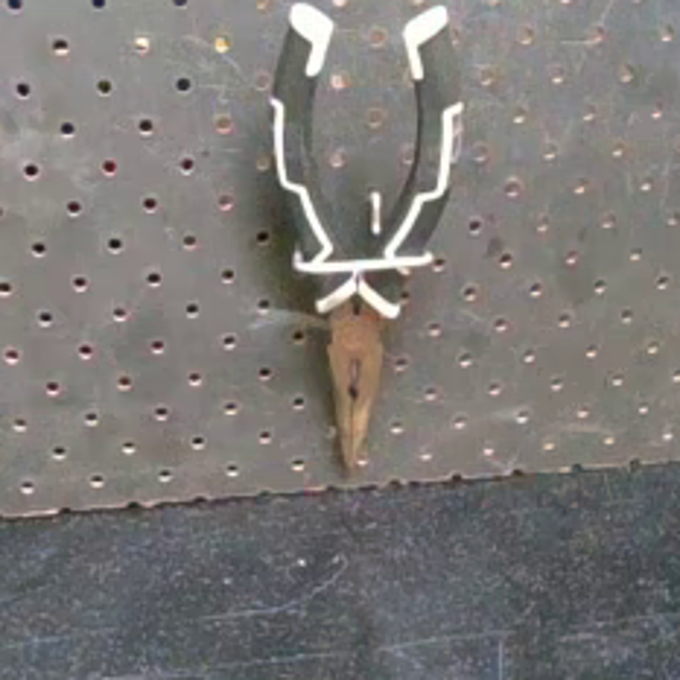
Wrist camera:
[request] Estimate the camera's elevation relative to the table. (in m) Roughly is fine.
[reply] ~0.24 m
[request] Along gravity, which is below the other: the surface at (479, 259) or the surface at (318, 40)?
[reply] the surface at (479, 259)
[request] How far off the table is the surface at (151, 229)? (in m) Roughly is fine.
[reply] ~0.11 m
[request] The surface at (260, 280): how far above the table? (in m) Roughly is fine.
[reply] ~0.09 m
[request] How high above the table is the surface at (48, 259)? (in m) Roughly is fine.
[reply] ~0.10 m
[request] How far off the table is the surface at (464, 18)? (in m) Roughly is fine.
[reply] ~0.18 m
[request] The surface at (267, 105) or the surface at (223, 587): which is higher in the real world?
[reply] the surface at (267, 105)
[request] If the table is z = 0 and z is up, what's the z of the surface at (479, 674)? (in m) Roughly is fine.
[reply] ~0.00 m
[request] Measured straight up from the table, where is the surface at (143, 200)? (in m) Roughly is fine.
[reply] ~0.12 m
